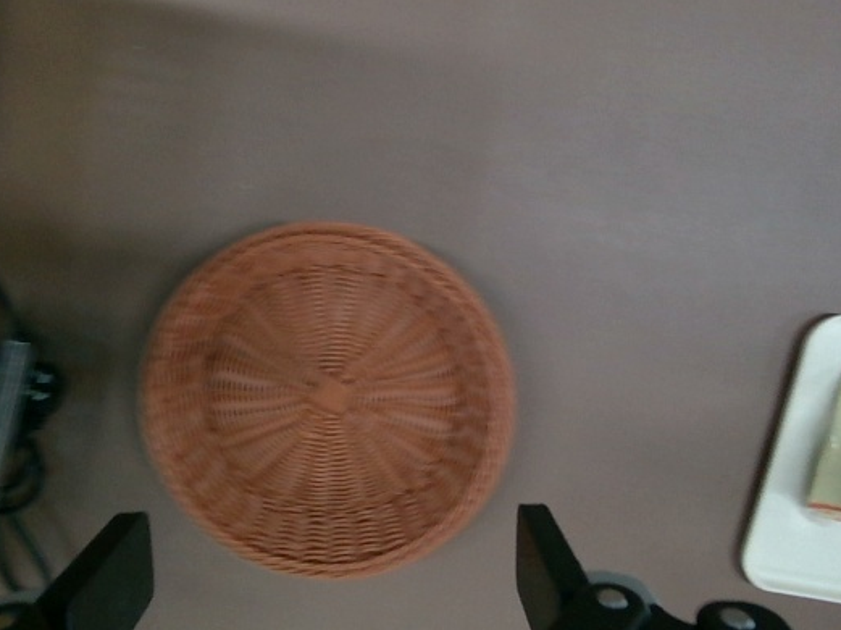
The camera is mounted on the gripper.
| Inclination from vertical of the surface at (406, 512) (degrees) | 44 |
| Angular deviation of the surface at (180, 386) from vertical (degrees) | 36 |
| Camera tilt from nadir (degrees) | 9 |
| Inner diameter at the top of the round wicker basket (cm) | 27.3 |
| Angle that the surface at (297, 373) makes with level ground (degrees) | 1 |
